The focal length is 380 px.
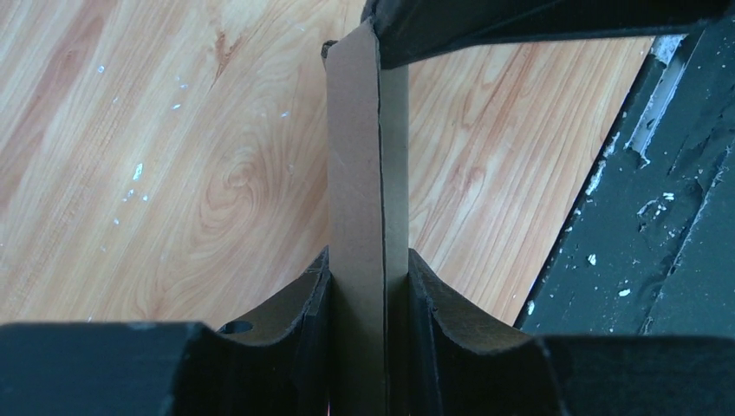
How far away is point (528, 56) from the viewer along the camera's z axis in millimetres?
203

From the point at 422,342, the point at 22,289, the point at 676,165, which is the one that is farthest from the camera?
the point at 676,165

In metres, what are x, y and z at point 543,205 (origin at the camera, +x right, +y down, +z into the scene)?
(0.092, -0.003, 0.205)

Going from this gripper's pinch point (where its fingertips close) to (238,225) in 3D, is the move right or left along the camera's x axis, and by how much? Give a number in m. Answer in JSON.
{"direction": "left", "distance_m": 0.067}

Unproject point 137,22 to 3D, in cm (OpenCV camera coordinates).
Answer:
(-11.8, -9.5, 18.5)

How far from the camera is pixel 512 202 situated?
0.666 ft

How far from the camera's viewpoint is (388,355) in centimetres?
10.1

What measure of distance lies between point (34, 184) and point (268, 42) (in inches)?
5.30

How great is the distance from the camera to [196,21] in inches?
7.39

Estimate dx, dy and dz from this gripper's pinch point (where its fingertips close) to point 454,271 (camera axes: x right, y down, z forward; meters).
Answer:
(0.044, 0.015, 0.051)

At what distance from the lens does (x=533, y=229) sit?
0.204m

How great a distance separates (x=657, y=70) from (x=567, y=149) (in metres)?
0.070

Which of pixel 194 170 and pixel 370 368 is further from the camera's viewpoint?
pixel 194 170

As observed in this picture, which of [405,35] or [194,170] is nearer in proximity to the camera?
[405,35]

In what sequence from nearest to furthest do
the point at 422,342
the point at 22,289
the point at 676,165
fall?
the point at 422,342, the point at 22,289, the point at 676,165

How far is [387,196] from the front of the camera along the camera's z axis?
0.101 m

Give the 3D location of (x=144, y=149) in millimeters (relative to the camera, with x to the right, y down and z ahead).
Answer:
(-115, -31, 186)

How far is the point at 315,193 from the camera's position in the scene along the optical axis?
194 mm

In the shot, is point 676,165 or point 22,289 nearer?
point 22,289

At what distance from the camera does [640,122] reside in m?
0.208

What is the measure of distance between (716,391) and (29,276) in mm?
249

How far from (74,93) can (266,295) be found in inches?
5.43

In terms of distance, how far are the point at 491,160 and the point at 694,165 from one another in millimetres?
118

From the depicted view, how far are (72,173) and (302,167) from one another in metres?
0.113

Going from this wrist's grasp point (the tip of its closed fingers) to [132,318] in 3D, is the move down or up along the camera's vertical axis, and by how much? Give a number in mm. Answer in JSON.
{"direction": "down", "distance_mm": 36}

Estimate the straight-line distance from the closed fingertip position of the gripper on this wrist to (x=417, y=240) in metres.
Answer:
0.055

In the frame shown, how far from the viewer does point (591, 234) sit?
0.674ft
